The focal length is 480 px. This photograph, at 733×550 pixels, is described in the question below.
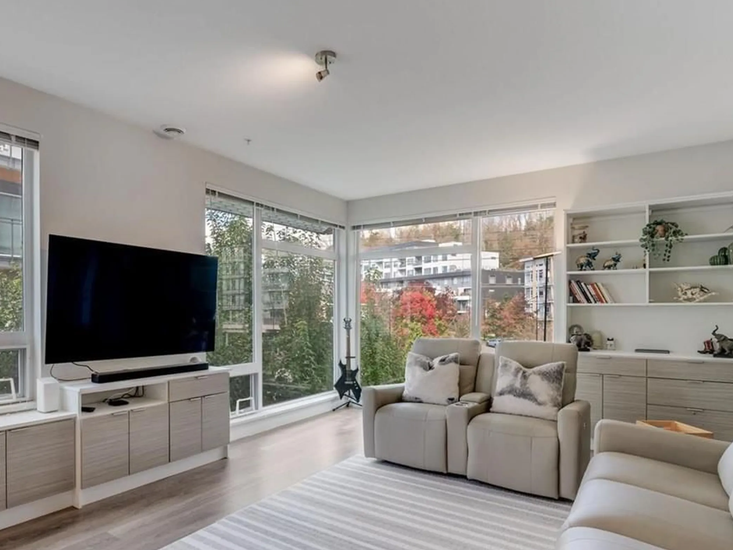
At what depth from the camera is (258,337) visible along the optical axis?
4807 millimetres

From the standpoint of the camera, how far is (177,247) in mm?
3934

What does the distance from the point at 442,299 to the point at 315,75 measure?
132 inches

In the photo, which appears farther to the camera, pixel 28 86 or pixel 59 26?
pixel 28 86

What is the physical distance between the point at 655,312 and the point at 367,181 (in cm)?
309

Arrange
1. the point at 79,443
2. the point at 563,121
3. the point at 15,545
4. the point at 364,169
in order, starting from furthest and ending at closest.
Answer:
the point at 364,169 → the point at 563,121 → the point at 79,443 → the point at 15,545

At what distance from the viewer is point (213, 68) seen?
288 cm

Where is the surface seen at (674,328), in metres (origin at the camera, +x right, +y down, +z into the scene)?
(2.77, 0.54, 4.75)

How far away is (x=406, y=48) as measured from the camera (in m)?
2.79

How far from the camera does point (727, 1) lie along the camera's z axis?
2525mm

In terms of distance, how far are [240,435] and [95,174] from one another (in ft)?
8.37

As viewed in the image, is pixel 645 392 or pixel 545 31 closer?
pixel 545 31

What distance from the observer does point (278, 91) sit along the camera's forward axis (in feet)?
10.6

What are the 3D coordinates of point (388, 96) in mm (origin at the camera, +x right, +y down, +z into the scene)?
(112, -1139, 3370)

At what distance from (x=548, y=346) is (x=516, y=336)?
1.66m

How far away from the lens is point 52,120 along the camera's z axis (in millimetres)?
3125

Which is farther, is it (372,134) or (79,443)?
(372,134)

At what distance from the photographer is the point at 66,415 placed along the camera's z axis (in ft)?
8.81

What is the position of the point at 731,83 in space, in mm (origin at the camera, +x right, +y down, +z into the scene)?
(2226, -1148, 3453)

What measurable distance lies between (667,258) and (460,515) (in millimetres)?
3296

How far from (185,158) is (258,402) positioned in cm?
243

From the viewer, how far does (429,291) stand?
588 centimetres

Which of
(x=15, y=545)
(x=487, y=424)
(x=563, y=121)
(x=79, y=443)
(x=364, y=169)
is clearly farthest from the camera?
(x=364, y=169)
